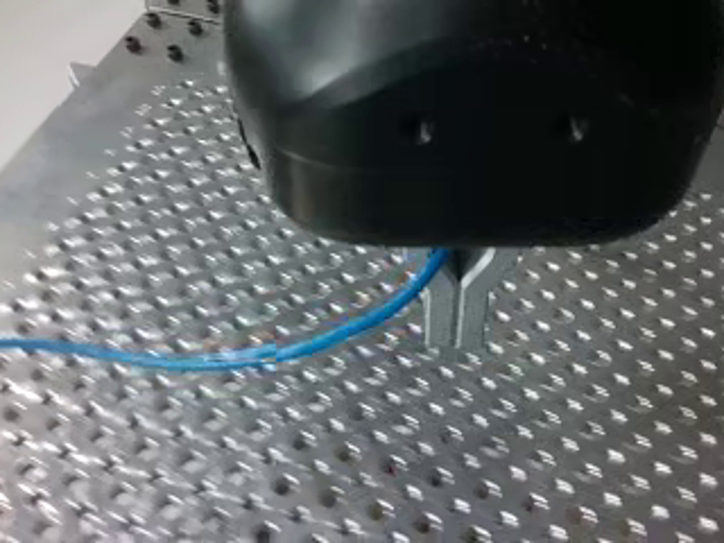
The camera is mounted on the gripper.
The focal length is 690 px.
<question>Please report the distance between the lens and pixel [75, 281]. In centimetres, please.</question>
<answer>I'd estimate 34.0 cm.</answer>
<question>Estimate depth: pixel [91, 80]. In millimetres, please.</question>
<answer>Around 444 mm.</answer>
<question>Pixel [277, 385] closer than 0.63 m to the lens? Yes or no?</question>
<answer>yes</answer>
